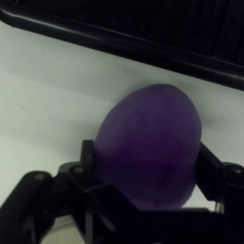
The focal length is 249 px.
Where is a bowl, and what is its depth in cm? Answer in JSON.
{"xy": [64, 233], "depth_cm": 16.4}
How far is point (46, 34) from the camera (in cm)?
17.2
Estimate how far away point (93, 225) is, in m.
0.103
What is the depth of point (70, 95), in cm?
19.5
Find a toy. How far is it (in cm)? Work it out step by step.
Pixel: (153, 128)
Edges: (95, 146), (199, 146)
Size in the image = 199 - 95 = 104 px
Actual size ~ 6.1 cm
Depth = focal length * actual size / size in the image = 249 * 6.1 / 104 = 14.6 cm
